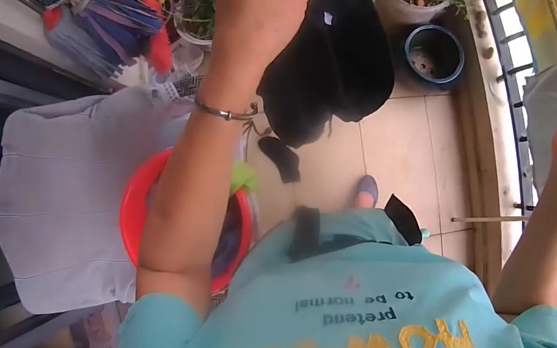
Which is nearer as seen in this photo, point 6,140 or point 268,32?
point 268,32

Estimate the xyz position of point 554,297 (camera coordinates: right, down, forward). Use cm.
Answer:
(30.8, 13.8, 27.5)

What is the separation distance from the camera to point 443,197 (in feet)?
4.445

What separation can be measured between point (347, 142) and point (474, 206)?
62.3 cm

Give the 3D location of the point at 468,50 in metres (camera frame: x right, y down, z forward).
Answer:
(0.758, -0.518, 1.184)

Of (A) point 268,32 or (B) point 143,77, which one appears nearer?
(A) point 268,32

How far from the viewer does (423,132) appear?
138.9 cm

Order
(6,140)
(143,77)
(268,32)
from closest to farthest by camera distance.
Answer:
1. (268,32)
2. (6,140)
3. (143,77)

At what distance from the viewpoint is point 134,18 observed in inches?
35.98

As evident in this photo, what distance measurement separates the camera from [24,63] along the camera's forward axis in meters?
0.871

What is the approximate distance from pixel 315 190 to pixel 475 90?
802 millimetres

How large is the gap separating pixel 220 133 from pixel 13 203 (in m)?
0.786

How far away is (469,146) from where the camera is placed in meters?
1.271

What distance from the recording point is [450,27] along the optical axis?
1199 mm

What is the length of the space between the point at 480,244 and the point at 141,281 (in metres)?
1.373

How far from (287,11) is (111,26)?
920 millimetres

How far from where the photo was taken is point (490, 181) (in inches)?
46.51

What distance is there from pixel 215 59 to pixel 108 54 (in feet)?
3.175

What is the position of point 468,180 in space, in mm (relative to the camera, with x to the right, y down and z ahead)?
(807, 20, 1310)

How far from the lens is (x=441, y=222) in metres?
1.364

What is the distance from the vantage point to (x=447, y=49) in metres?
1.254

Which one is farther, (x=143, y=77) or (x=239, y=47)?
(x=143, y=77)

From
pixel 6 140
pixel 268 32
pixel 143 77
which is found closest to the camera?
pixel 268 32
